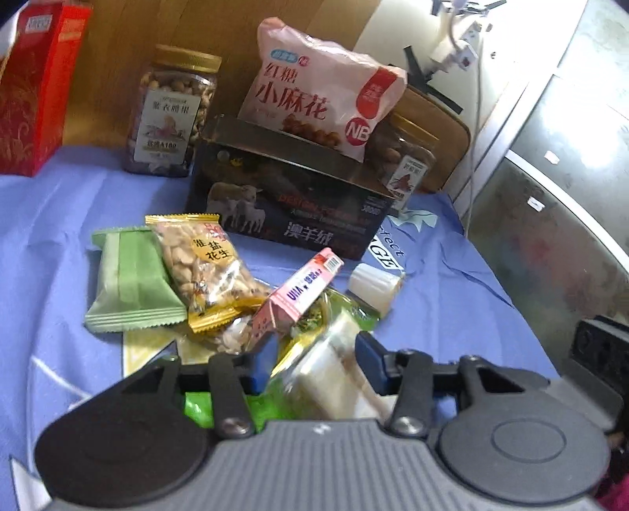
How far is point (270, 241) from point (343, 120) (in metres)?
0.210

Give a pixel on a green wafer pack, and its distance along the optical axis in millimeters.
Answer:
[132, 287], 148 millimeters

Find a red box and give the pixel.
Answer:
(35,83)

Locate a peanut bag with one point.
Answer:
[208,271]

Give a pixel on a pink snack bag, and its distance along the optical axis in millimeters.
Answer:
[322,90], 334 millimeters

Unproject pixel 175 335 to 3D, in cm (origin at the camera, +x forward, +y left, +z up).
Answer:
(16.4, 9.2, -4.1)

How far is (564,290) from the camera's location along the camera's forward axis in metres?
0.450

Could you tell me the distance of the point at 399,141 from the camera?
1.386ft

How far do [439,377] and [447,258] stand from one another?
410 millimetres

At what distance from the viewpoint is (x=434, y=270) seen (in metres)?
0.365

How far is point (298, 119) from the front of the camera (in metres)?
0.349

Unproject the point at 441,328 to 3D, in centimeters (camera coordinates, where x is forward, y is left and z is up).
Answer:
(29.6, -13.0, -6.3)

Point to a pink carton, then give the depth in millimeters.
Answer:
(299, 295), 203 millimeters

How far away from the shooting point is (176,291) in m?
0.167

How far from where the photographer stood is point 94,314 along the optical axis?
0.132 meters

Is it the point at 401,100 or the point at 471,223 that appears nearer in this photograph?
the point at 401,100

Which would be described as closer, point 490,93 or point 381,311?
point 381,311

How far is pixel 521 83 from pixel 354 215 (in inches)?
24.67

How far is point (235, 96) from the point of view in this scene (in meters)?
0.350

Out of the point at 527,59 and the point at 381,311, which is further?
the point at 527,59

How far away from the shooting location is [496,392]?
7.5cm

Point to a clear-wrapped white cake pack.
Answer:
(338, 377)

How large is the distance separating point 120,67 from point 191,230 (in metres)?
0.300
